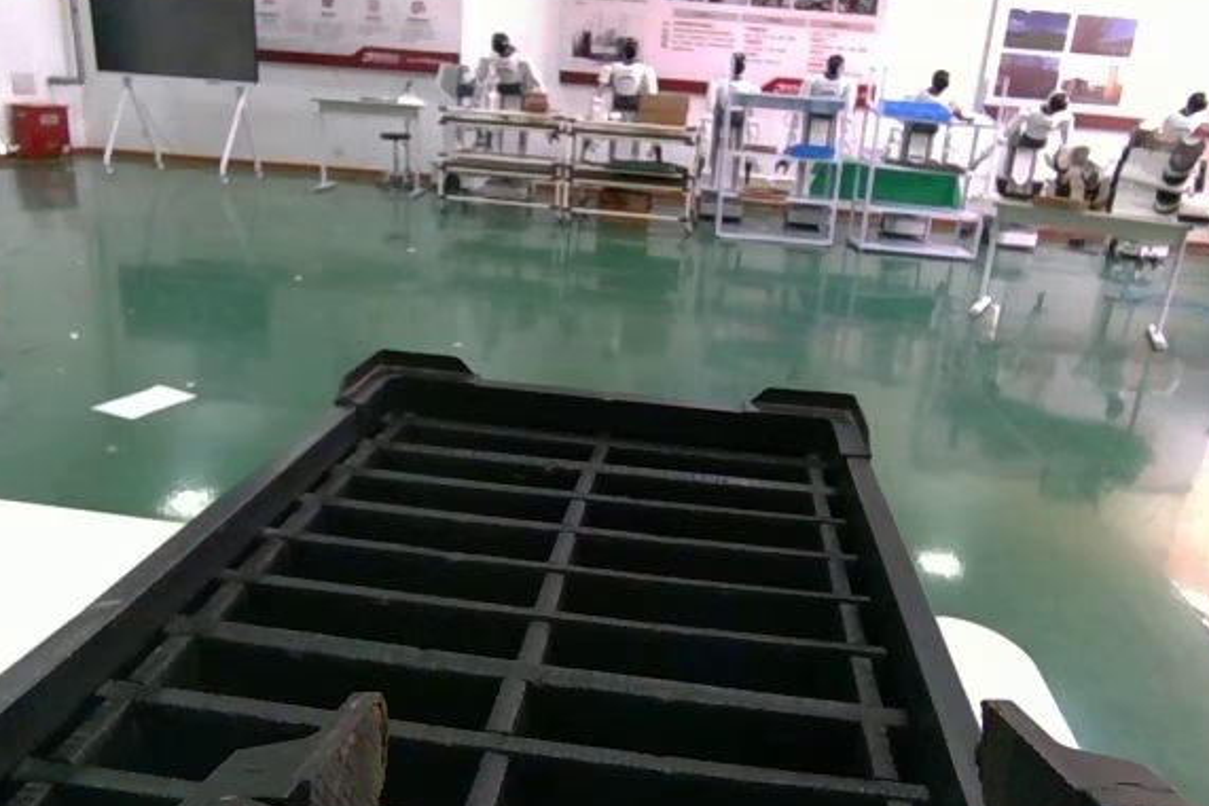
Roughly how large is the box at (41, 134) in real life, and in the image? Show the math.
True span ~ 40.1 cm
Opposite edges: (41, 104), (41, 157)
Span in the image = 157 - 104 = 53 px
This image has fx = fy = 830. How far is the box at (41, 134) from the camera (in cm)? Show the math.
Distance = focal length * true span / span in the image = 830 * 40.1 / 53 = 628.0 cm
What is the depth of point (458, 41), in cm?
641.6
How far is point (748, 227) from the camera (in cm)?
619.6
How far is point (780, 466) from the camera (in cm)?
53.4
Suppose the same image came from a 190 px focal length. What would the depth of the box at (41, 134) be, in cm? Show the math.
Distance = focal length * true span / span in the image = 190 * 40.1 / 53 = 143.8 cm
